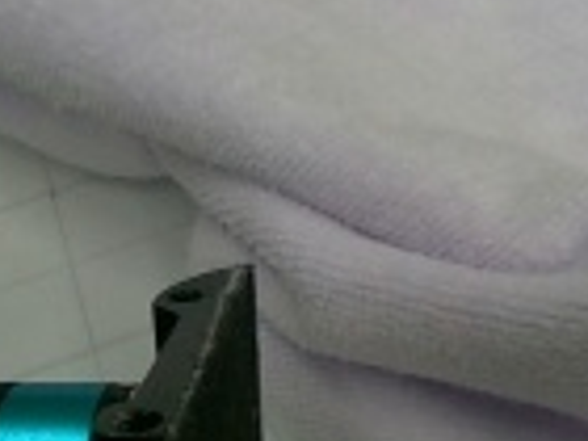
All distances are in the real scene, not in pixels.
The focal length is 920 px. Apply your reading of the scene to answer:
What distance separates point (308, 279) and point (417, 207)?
0.018 m

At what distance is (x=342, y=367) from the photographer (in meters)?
0.140

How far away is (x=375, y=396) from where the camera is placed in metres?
0.140

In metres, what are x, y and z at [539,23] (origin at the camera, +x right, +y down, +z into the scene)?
(0.051, -0.041, 0.190)

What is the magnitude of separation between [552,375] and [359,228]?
0.034m

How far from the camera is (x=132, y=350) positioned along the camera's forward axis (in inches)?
6.14

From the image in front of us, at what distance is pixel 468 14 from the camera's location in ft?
0.612

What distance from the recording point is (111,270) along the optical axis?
167 mm

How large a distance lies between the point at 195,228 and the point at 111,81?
0.101 feet

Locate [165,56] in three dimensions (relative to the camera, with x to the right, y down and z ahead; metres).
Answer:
(-0.019, -0.024, 0.141)

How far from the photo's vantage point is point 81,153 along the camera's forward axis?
17.3 centimetres

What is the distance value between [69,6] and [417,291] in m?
0.070

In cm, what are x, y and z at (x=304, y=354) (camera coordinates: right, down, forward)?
(0.2, 2.0, 13.8)

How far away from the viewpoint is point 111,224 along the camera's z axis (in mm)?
174

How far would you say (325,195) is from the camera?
4.98 inches

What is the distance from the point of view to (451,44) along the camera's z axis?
0.181 metres
